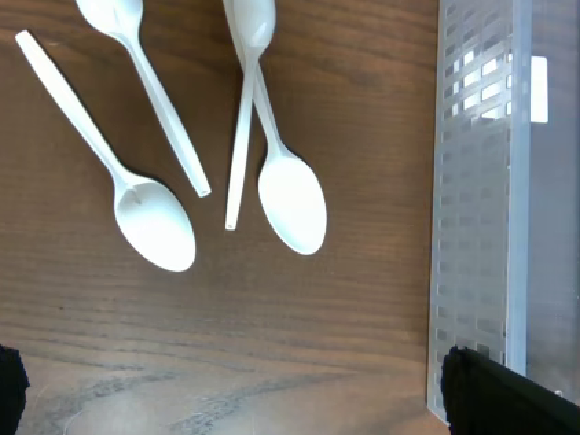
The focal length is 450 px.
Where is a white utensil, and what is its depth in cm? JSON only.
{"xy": [150, 214], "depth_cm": 25.6}
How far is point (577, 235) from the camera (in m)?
0.294
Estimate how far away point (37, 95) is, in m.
0.261
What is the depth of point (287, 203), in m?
0.262
